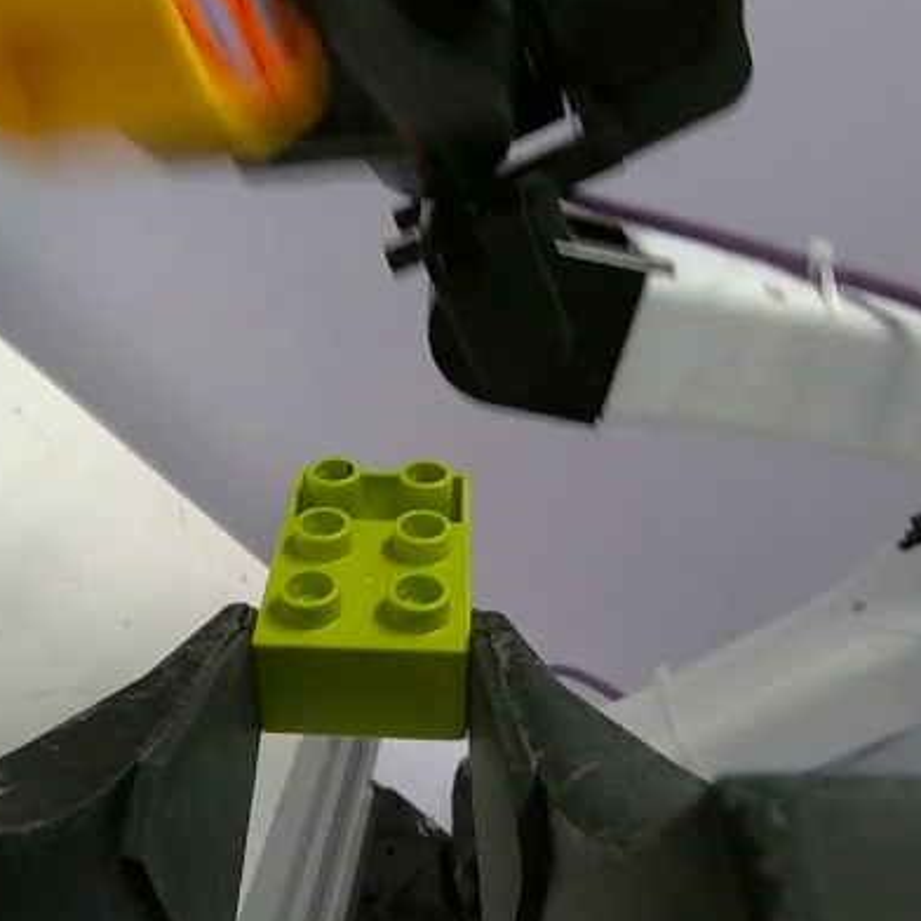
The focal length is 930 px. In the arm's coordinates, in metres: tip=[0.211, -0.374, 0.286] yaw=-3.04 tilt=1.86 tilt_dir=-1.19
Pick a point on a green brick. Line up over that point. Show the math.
Green brick: at (365, 616)
Spot straight below the gripper: (365, 629)
Gap right in the image ≈ -0.006 m
Gap up in the image ≈ -0.011 m
Image right, in the arm's axes = (cos(yaw), sin(yaw)) = (cos(-3.04), sin(-3.04)) = (-0.995, -0.101)
Image up, in the arm's axes = (-sin(yaw), cos(yaw)) = (0.101, -0.995)
Move = gap right × image right + gap up × image up = -0.006 × (-0.995, -0.101) + (-0.011) × (0.101, -0.995) = (0.005, 0.012) m
Target = tip + move = (0.211, -0.374) + (0.005, 0.012) = (0.216, -0.362) m
Distance to move = √(0.005² + 0.012²) = 0.013 m
Lined up already (within 0.02 m)? 0.013 < 0.02, so yes
